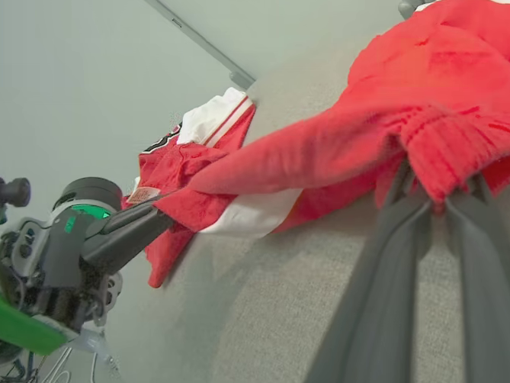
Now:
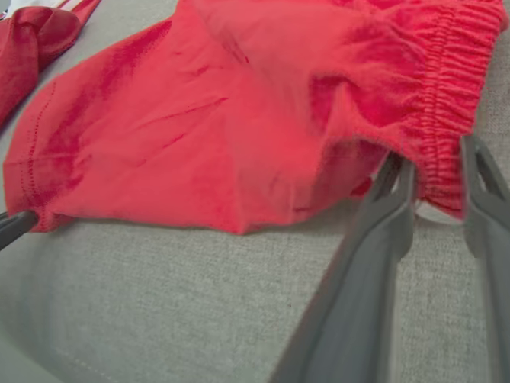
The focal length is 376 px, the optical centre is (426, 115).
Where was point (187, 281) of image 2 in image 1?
out of view
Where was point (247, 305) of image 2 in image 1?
out of view
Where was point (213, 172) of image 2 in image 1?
out of view
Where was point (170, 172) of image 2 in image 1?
out of view
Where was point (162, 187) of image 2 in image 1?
out of view
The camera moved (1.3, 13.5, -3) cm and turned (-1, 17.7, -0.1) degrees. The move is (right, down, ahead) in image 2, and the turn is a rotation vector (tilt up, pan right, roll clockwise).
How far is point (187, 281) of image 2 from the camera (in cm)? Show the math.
Match in image 1: out of view, so can't triangulate
Depth by eye ~ 14.7 cm
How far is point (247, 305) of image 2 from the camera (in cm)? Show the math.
Match in image 1: out of view, so can't triangulate
Depth by eye ~ 13.1 cm
